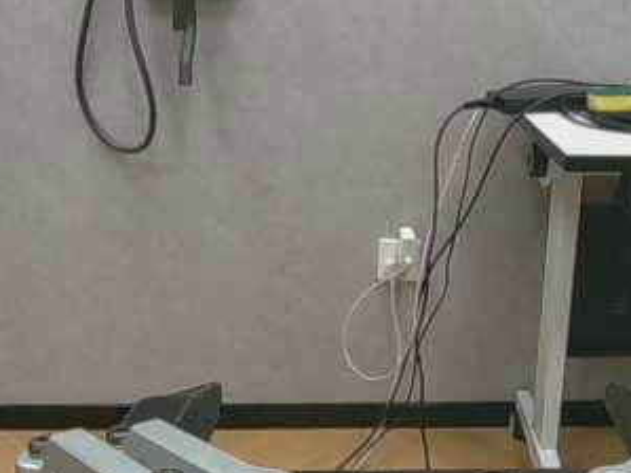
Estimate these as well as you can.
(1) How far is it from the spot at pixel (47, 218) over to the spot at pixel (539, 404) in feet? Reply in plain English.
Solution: The distance is about 3 feet.
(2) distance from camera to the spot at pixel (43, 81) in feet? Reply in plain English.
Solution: That's 5 feet.
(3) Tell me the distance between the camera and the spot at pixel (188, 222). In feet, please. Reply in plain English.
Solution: It's roughly 5 feet from the lens.
